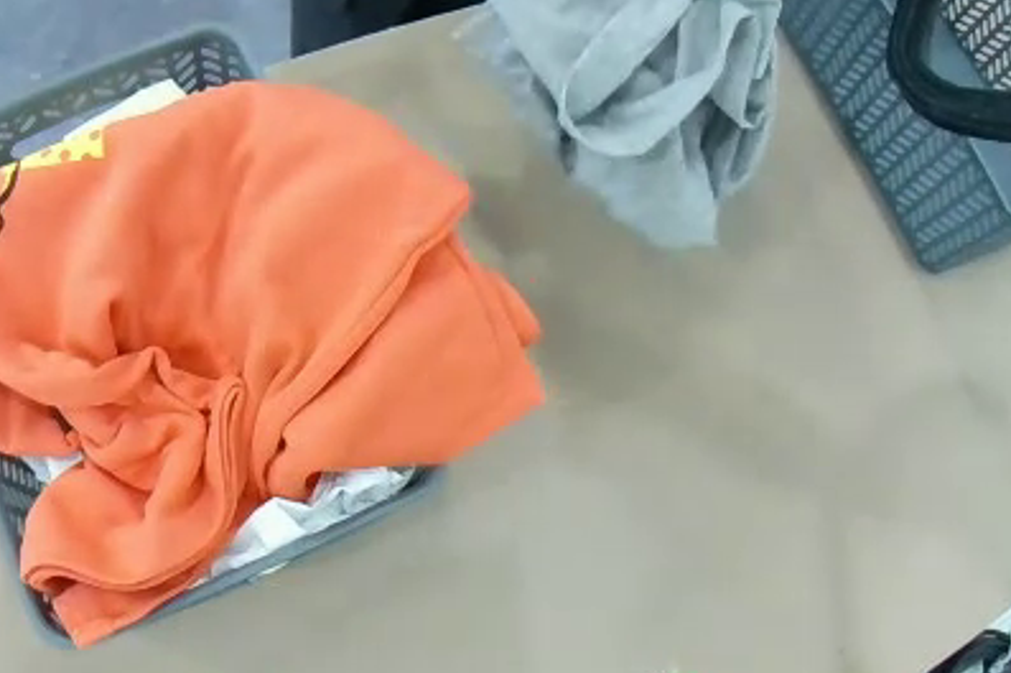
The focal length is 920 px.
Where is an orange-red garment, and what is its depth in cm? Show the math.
Pixel: (210, 309)
Endpoints: (90, 127), (305, 535)
Span in pixels = sqrt((305 - 90)**2 + (535 - 127)**2) = 461 px
Physical span ~ 22.5 cm
Distance = focal length * physical span / span in pixels = 920 * 22.5 / 461 = 44.9 cm
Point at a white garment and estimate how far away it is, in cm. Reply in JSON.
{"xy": [319, 518], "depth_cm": 44.8}
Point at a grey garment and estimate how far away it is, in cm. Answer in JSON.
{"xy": [643, 42], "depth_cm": 41.5}
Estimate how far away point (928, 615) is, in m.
0.585
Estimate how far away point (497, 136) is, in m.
0.631
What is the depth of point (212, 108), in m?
0.414
